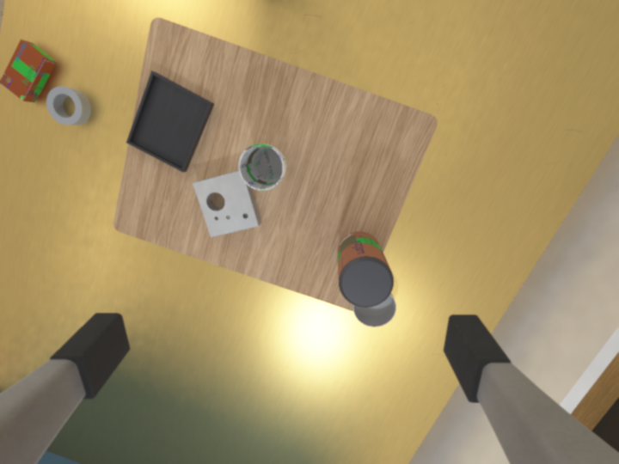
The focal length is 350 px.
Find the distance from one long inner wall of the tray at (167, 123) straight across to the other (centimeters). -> 8.2
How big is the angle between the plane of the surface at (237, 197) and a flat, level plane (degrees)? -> 0
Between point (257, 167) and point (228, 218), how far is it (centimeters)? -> 8.8
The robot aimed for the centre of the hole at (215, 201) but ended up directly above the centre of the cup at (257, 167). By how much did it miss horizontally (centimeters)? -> 9.7
